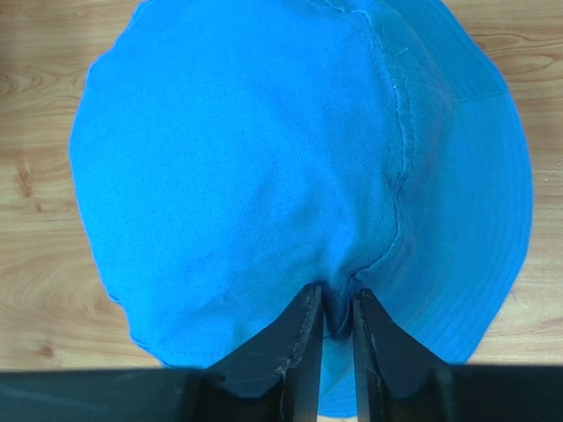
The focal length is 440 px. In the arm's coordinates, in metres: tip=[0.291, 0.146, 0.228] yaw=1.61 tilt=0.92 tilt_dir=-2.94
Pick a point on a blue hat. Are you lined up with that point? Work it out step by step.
Blue hat: at (299, 142)
Going straight down, the gripper lands at: (336, 295)
Offset right in the picture ≈ -0.006 m
Offset up in the picture ≈ 0.048 m
Picture right, in the arm's axes = (cos(yaw), sin(yaw)) = (cos(1.61), sin(1.61)) = (-0.039, 0.999)
Picture up, in the arm's axes = (-sin(yaw), cos(yaw)) = (-0.999, -0.039)
Move = offset right × picture right + offset up × picture up = -0.006 × (-0.039, 0.999) + 0.048 × (-0.999, -0.039) = (-0.048, -0.008) m
New position = tip + move = (0.291, 0.146) + (-0.048, -0.008) = (0.243, 0.138) m
Distance to move = √((-0.048)² + (-0.008)²) = 0.049 m
Lined up (within 0.02 m)? 0.049 ≥ 0.02, so no
